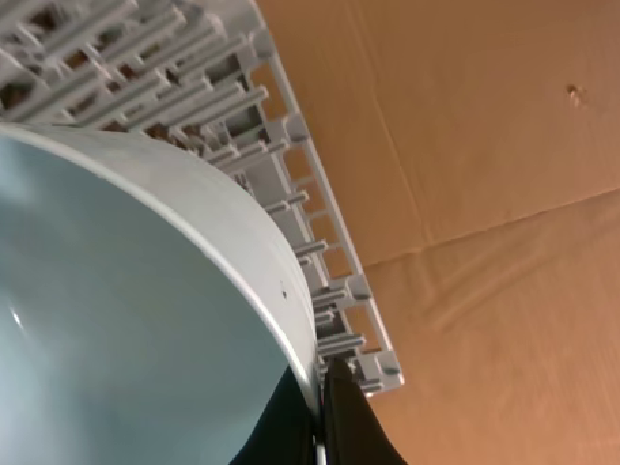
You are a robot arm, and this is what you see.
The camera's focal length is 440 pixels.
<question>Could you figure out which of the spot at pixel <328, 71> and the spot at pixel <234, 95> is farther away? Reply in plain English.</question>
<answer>Probably the spot at pixel <328, 71>.</answer>
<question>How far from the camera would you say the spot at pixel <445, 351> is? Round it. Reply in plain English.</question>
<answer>22 inches.</answer>
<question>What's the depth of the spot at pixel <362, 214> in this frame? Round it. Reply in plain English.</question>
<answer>It's roughly 22 inches from the lens.</answer>
